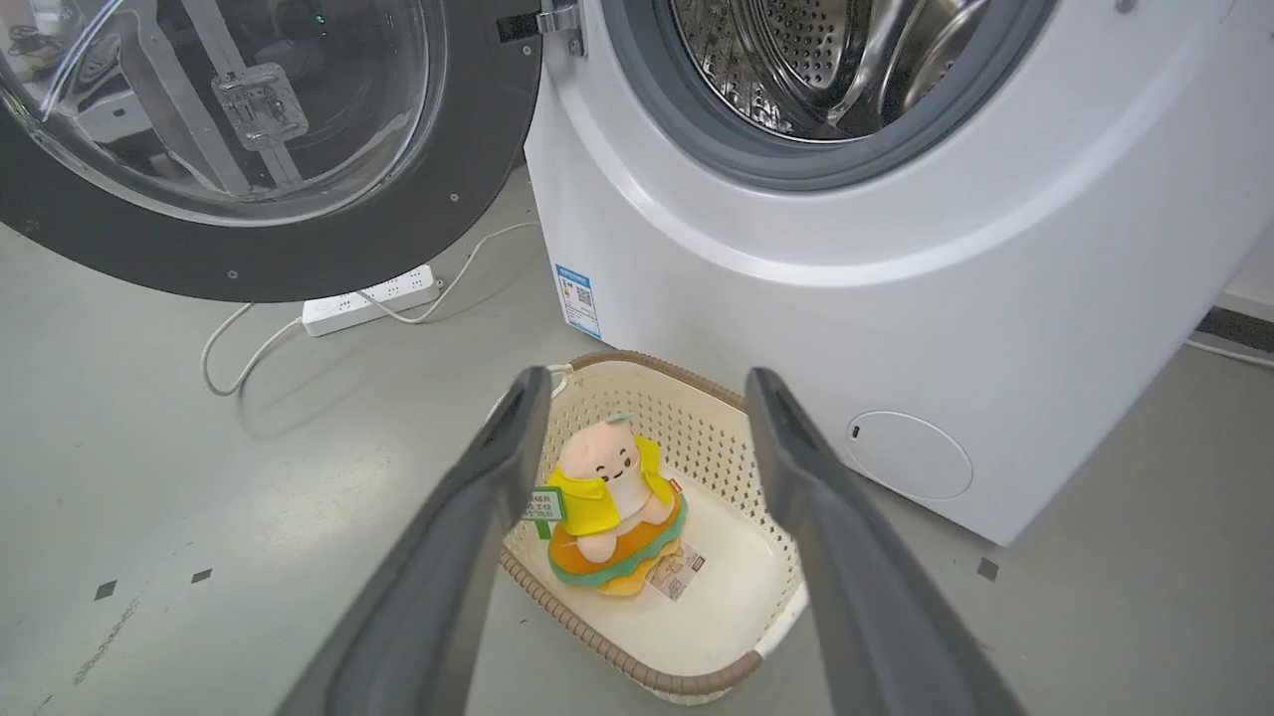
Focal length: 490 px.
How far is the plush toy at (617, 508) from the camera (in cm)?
47.1
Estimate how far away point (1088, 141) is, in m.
0.268
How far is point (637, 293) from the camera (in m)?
0.601
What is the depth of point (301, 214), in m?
0.410
